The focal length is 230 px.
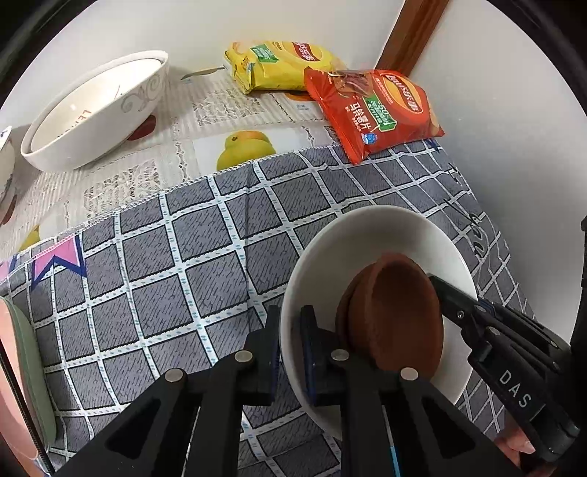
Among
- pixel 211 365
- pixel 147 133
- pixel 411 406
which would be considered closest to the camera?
pixel 411 406

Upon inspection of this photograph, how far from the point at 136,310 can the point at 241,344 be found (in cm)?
7.4

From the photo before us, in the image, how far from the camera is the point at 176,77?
22.4cm

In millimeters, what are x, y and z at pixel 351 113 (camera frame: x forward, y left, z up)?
(172, -56, 130)

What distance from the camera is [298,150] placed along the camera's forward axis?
190 millimetres

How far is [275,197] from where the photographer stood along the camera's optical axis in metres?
0.168

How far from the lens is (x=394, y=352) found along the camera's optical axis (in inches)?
3.97

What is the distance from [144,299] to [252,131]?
0.550 ft

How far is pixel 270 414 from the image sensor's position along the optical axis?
0.114 meters

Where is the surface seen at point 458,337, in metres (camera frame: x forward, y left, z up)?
(0.108, -0.108, -0.053)

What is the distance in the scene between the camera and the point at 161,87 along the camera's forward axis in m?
0.149

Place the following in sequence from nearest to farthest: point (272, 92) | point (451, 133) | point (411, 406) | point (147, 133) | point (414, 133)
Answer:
point (411, 406) → point (147, 133) → point (414, 133) → point (272, 92) → point (451, 133)

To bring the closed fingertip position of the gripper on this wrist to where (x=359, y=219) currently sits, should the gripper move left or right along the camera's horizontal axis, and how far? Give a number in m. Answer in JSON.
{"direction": "right", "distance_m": 0.035}

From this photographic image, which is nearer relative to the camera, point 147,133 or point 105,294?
point 105,294

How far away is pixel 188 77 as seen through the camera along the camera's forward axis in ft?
0.747

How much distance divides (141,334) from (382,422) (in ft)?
0.461

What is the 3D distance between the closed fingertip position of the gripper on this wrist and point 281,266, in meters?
0.035

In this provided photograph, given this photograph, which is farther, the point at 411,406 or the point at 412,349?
the point at 412,349

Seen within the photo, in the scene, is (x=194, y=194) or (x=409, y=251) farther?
(x=194, y=194)

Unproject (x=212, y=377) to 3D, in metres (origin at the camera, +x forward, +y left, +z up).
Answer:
(0.065, 0.026, -0.041)

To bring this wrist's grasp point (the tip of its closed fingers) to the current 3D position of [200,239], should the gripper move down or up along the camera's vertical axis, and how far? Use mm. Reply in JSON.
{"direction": "up", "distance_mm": 46}

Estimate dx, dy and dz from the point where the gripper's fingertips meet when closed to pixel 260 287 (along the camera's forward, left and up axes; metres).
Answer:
(0.014, 0.019, 0.014)

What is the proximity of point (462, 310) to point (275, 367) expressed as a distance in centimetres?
10.6

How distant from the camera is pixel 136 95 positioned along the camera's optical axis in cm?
11.9

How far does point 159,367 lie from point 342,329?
0.372 ft

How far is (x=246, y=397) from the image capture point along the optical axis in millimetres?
65

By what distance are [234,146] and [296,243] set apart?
10.3cm
